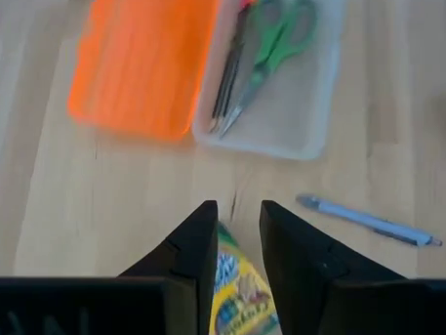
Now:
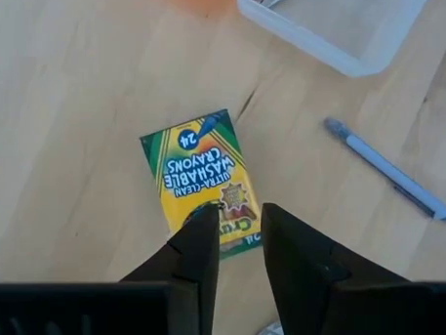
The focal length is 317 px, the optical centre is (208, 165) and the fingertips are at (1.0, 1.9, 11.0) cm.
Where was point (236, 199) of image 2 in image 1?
[249, 288]
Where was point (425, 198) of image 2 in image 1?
[403, 232]
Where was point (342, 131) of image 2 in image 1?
[313, 201]
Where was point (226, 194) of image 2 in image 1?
[241, 287]
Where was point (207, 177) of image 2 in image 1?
[221, 277]
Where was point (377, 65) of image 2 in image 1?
[317, 148]
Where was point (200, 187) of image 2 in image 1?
[218, 287]
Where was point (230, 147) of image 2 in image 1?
[230, 247]
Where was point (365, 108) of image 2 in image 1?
[324, 179]
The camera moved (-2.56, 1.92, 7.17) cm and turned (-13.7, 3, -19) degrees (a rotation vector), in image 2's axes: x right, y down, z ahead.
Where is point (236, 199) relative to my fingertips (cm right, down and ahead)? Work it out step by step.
Match in image 1: (249, 288)
Lens distortion: small
With the camera's turn undone = (249, 288) rotated by (13.7, -3, 19) degrees = (203, 211)
Parallax in x = 203 - 236 = -33 px
Pixels from centre = 203 - 208 = -5 px
Depth = (focal length × move right - pixels from centre × move ahead) / parallax = (317 × (-2.56) - (-5) × 7.17) / (-33) = (-811.52 - (-35.85)) / (-33) = -775.67 / (-33) = 23.5 cm
Right of the camera = (x - centre x) × depth / focal length = (236 - 208) × 23.5 / 317 = 2.1 cm
Down from the camera = (y - centre y) × depth / focal length = (199 - 165) × 23.5 / 317 = 2.5 cm
Offset = (right, down, depth) - fingertips = (2.1, 2.5, 23.5) - (1.0, 1.9, 11.0) = (1.1, 0.6, 12.5) cm
Would the fingertips close on that exact spot? no
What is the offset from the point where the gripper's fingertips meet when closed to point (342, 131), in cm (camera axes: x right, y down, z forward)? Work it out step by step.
Match in image 1: (313, 201)
Lens distortion: small
With the camera's turn undone = (313, 201) rotated by (13.7, -3, 19) degrees = (290, 155)
Parallax in x = 290 - 342 = -52 px
Pixels from centre = 290 - 208 = 82 px
Depth = (focal length × move right - pixels from centre × move ahead) / parallax = (317 × (-2.56) - 82 × 7.17) / (-52) = (-811.52 - 587.94) / (-52) = -1399.46 / (-52) = 26.9 cm
Right of the camera = (x - centre x) × depth / focal length = (342 - 208) × 26.9 / 317 = 11.4 cm
Down from the camera = (y - centre y) × depth / focal length = (131 - 165) × 26.9 / 317 = -2.9 cm
Offset = (right, down, depth) - fingertips = (11.4, -2.9, 26.9) - (1.0, 1.9, 11.0) = (10.4, -4.8, 15.9) cm
Would the fingertips close on that exact spot? no
